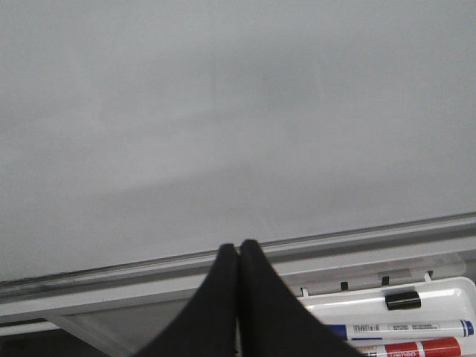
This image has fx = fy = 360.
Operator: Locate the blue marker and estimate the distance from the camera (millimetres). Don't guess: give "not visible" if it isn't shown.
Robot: (402, 328), 346 millimetres
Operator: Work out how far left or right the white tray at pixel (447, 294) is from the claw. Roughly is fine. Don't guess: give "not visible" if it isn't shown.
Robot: Something like 201 millimetres right.
